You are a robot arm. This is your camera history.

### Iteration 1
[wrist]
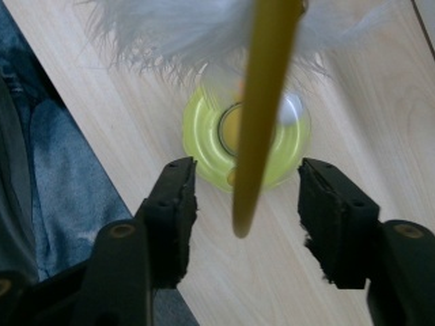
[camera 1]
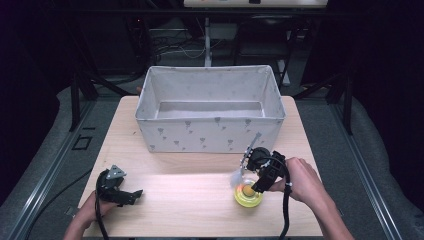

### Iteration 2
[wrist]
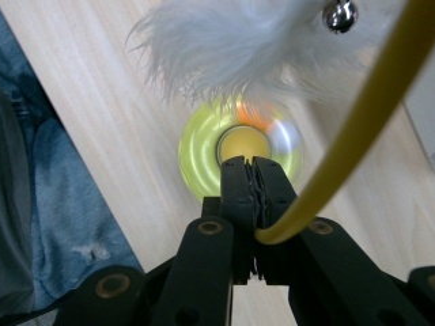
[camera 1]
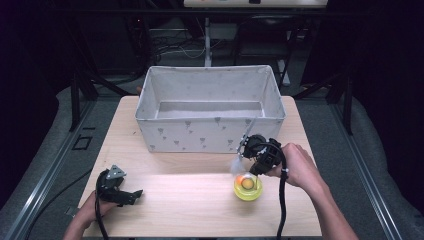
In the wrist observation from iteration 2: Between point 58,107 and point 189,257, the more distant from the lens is point 58,107.
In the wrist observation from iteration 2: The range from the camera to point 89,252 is 29 centimeters.
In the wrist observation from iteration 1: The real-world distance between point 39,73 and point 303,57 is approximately 27 centimeters.
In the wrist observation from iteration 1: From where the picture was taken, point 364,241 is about 7 centimeters away.
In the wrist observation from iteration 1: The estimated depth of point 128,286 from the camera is 5 centimeters.
